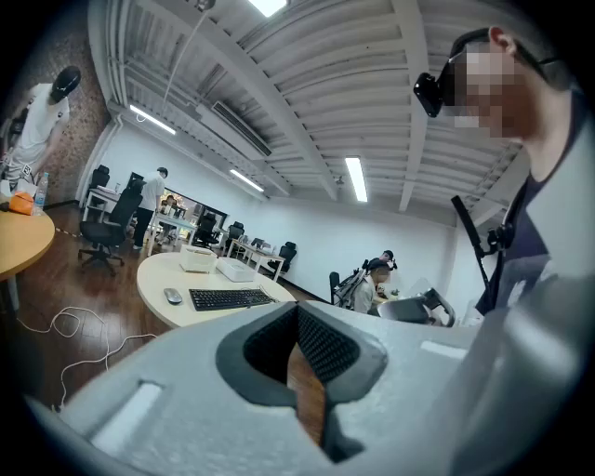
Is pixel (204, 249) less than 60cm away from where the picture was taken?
no
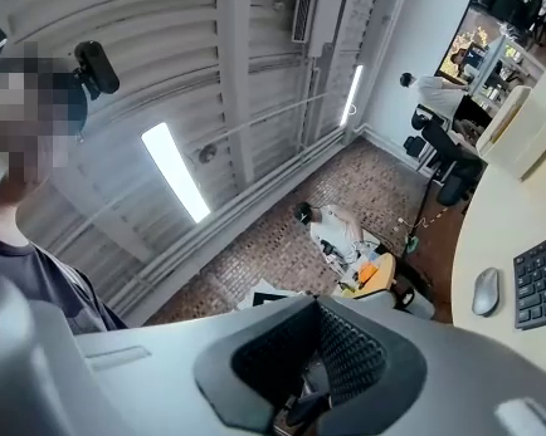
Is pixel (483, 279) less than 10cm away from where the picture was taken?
no
